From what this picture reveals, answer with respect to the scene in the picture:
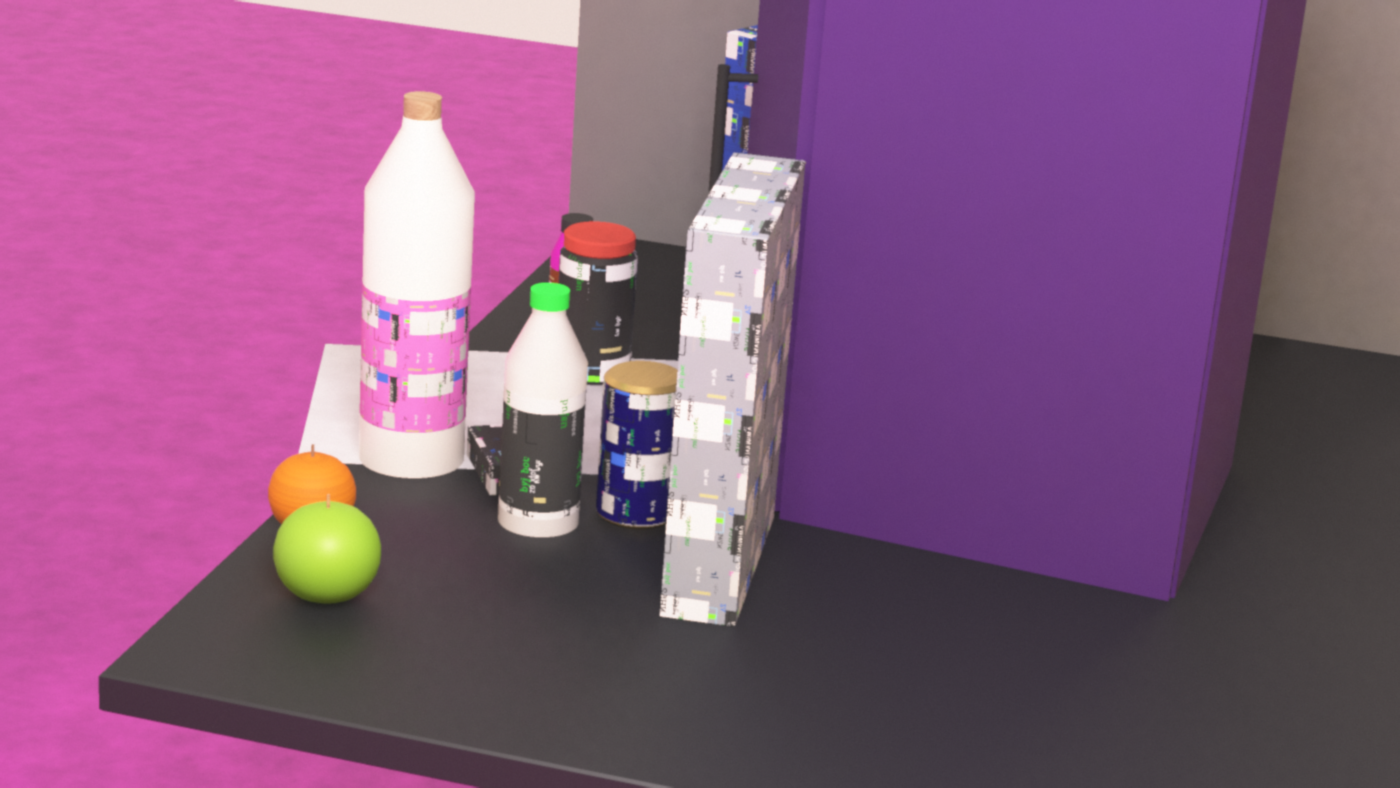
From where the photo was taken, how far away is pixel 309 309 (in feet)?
15.962

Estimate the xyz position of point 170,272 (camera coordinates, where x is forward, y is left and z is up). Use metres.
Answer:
(5.003, 1.043, 0.239)

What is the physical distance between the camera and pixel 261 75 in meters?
6.408

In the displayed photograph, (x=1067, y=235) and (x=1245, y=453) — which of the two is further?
(x=1245, y=453)

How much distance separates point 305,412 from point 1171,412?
268.1 centimetres

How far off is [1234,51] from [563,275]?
2.296 feet

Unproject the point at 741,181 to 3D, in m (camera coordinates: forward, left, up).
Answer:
(1.890, -0.031, 0.158)

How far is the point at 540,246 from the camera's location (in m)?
5.313

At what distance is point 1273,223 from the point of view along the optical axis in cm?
252.5

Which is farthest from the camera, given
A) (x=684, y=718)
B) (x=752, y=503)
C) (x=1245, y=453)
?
(x=1245, y=453)

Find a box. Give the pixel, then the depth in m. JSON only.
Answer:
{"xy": [731, 386], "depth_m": 1.810}

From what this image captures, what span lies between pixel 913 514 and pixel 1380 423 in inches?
22.68

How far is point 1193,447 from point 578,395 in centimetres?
47.3

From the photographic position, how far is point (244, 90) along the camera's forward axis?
20.564 feet

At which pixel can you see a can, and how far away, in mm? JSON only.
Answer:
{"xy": [636, 444], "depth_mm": 1994}

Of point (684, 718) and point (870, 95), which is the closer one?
point (684, 718)

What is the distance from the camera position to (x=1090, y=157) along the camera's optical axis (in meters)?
1.876

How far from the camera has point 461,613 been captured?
73.54 inches

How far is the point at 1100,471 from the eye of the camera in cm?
195.5
